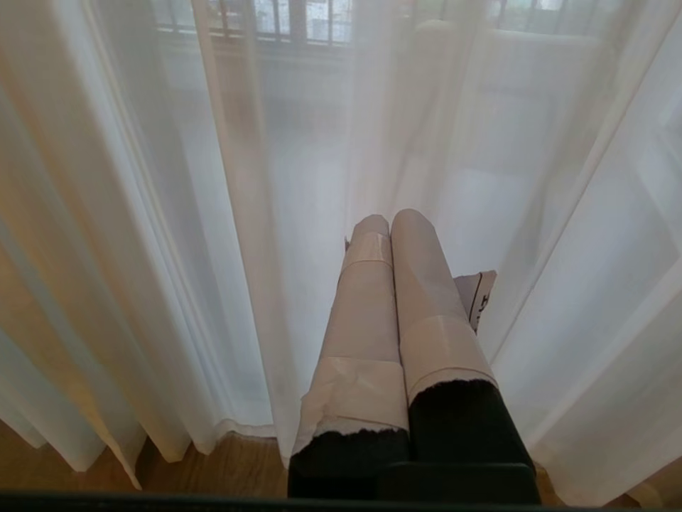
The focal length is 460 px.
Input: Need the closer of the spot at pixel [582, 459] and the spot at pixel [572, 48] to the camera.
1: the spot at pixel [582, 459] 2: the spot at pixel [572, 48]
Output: 2
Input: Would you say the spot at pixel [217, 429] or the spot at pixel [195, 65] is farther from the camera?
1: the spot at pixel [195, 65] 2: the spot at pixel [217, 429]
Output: 2
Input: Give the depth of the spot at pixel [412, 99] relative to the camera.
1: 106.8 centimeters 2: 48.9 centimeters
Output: 2
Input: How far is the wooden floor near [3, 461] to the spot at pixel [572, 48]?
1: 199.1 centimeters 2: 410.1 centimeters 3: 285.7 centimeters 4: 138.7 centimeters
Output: 4
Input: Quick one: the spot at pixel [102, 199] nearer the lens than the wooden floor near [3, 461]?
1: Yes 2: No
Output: 1
